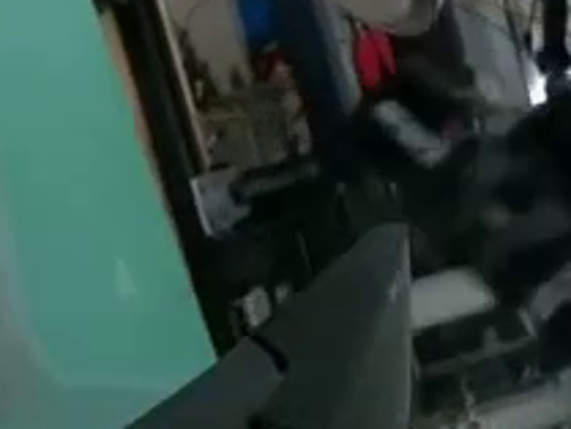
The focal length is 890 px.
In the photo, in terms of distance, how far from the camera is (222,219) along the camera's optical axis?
0.804 m

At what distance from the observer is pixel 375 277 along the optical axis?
0.090 m

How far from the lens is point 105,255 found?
0.439 meters

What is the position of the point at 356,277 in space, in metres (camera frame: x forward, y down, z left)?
(0.091, 0.006, -0.007)

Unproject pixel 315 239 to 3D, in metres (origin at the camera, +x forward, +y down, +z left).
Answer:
(0.821, 0.021, -0.031)

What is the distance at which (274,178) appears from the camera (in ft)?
2.727

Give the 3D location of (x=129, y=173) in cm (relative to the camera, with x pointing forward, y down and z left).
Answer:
(48.1, -2.2, 7.8)

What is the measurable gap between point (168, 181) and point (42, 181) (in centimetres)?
38.6

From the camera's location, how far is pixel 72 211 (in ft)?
1.374

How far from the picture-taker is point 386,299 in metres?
0.084

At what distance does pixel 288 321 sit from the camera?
3.20 inches

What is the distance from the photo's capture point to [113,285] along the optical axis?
0.439m

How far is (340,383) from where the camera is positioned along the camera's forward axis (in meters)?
0.069
